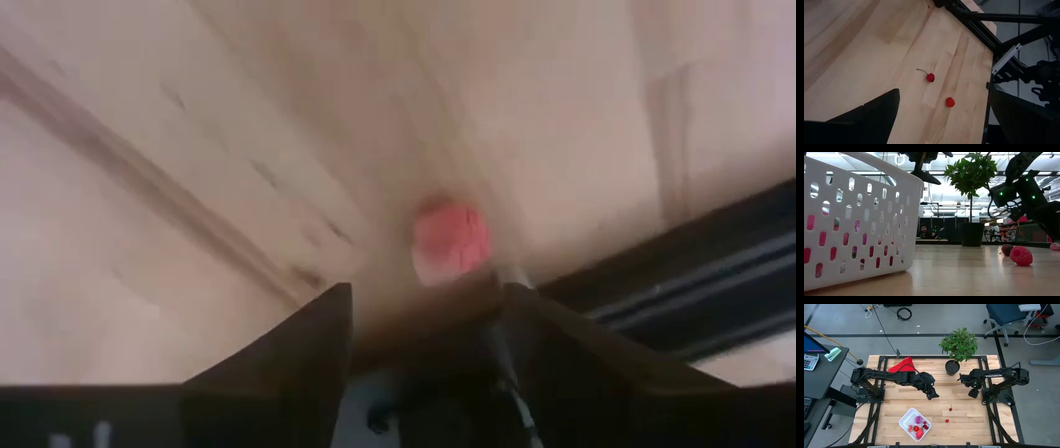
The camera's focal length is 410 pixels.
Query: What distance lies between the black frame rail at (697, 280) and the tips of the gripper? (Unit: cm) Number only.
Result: 12.5
